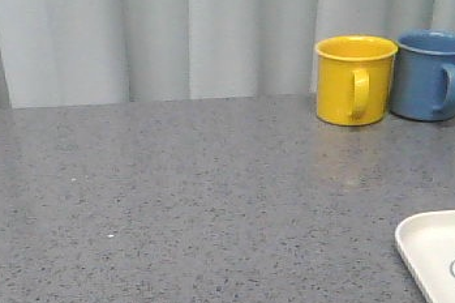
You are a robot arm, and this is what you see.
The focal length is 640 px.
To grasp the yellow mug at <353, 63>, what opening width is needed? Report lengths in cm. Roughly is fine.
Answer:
7
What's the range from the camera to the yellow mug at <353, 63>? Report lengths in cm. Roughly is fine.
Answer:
58
